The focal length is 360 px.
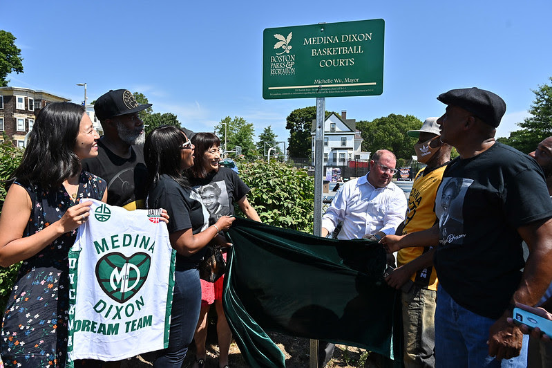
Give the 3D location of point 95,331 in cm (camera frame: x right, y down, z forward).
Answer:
(-111, 91, 220)

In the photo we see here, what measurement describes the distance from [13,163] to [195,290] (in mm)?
2249

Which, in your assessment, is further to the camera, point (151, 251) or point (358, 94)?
point (358, 94)

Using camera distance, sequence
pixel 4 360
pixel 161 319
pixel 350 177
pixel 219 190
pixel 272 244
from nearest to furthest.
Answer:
pixel 4 360
pixel 161 319
pixel 272 244
pixel 219 190
pixel 350 177

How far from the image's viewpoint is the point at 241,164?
16.0 feet

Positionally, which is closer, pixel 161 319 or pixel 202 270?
pixel 161 319

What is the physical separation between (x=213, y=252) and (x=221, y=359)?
1.11 meters

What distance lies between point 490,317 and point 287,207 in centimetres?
264

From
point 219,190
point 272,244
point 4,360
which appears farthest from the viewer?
point 219,190

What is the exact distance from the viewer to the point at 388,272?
9.62 feet

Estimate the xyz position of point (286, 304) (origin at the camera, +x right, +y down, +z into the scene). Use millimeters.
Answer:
(86, 1001, 2980)

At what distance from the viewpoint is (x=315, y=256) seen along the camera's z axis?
2.93m

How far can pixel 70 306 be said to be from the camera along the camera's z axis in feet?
6.80

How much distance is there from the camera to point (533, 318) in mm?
1528

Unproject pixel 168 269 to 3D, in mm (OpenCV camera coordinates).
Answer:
(-713, 568, 2391)

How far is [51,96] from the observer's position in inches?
2393

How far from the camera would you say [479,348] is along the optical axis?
1.95 m

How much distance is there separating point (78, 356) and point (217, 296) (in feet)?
5.41

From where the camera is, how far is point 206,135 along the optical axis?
3.64 metres

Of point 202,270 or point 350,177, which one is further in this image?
point 350,177

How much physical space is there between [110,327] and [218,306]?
1572 mm

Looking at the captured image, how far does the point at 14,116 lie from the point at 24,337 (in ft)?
221

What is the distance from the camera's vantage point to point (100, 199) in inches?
94.3
